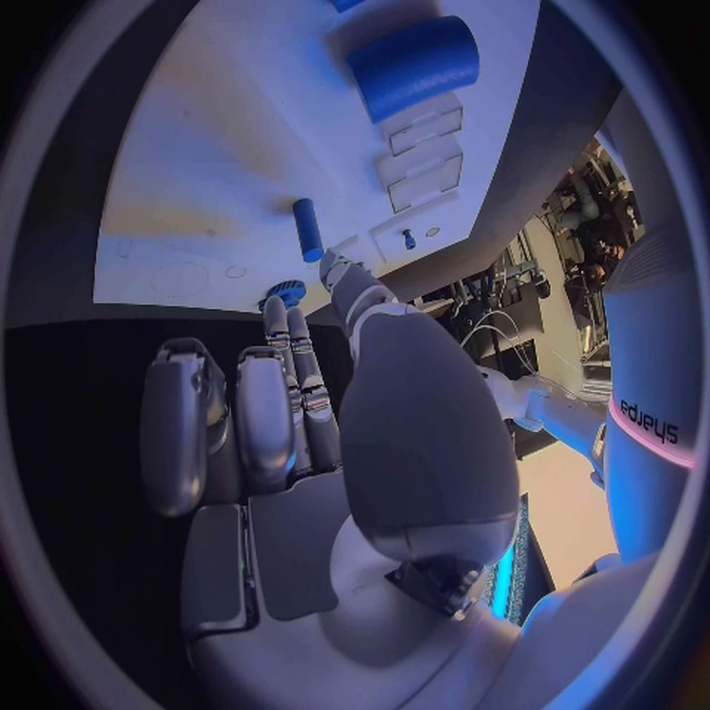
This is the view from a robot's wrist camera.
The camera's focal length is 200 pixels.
- Could you estimate how far the spot at column 311, row 169 is from the camera? A rough figure will do.
- The depth is 119 millimetres.
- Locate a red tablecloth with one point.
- I don't see the red tablecloth anywhere in the frame.
- Which one is closer to the lens, the spot at column 190, row 197 or the spot at column 398, row 207, in this image?
- The spot at column 190, row 197, by the look of it.
- Do you see a small blue peg anywhere? (Y/N)
- Y
